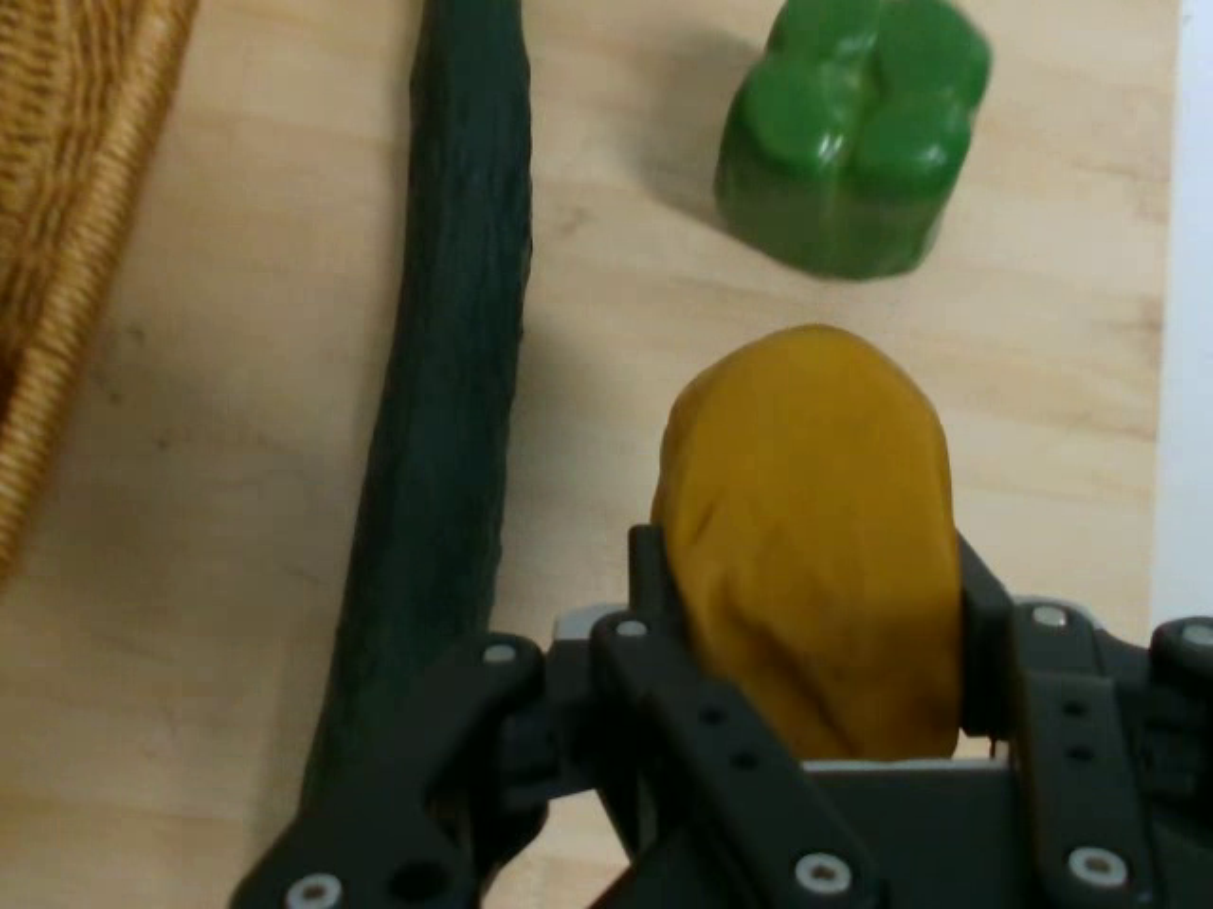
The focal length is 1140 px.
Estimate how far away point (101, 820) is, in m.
0.295
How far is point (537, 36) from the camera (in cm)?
35.3
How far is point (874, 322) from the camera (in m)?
0.354
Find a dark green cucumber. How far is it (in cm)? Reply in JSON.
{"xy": [446, 398], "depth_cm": 29.6}
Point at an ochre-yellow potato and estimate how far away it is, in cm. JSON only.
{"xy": [817, 531], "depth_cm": 16.7}
